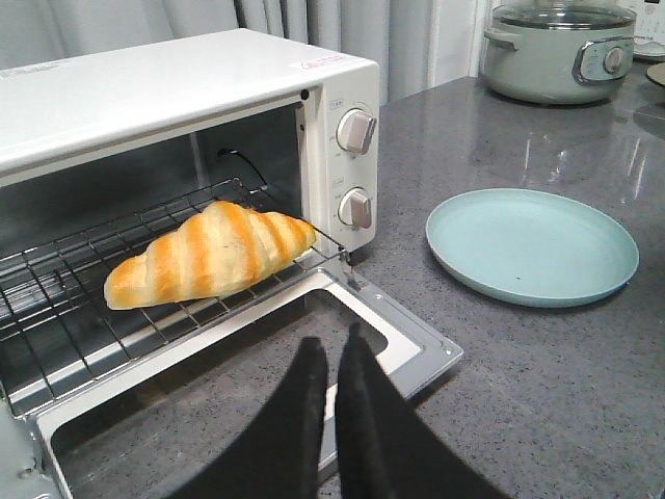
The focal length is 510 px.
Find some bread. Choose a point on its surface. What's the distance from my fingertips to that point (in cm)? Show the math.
Where the fingertips would meet: pixel (331, 374), depth ≈ 11.6 cm
Bread: pixel (230, 246), depth ≈ 35.3 cm
Ahead = object depth − fingertip depth = 35.3 − 11.6 = 23.7 cm
Right of the fingertips ≈ -7.1 cm
Down from the fingertips ≈ -2.1 cm
Total distance = √(ahead² + right² + down²) = √(23.7² + (-7.1)² + (-2.1)²) = 24.8 cm
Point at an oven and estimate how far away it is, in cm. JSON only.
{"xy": [123, 140], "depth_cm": 30.7}
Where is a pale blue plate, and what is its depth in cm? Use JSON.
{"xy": [532, 248], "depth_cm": 53.0}
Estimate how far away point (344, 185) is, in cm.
45.0
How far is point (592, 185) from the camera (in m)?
0.655
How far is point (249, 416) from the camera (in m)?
0.369
